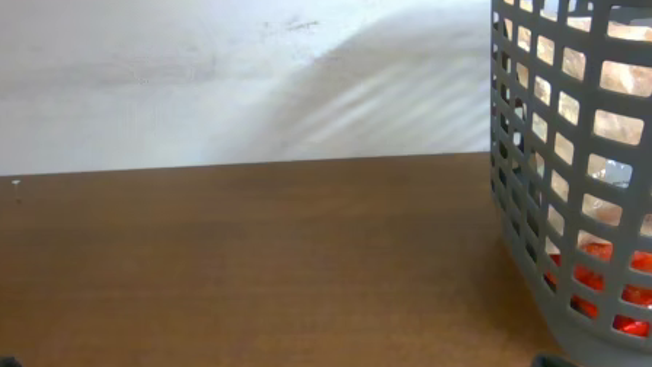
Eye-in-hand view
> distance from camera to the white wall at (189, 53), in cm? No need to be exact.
Roughly 57 cm from the viewpoint.
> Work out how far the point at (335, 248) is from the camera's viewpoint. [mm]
445 mm, roughly.
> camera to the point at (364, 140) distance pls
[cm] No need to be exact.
Estimated at 62 cm.
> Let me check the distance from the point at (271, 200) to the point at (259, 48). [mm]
Around 183 mm, point to point.
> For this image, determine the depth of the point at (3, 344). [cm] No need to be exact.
Approximately 34 cm.
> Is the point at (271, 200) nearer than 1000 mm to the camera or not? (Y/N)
Y
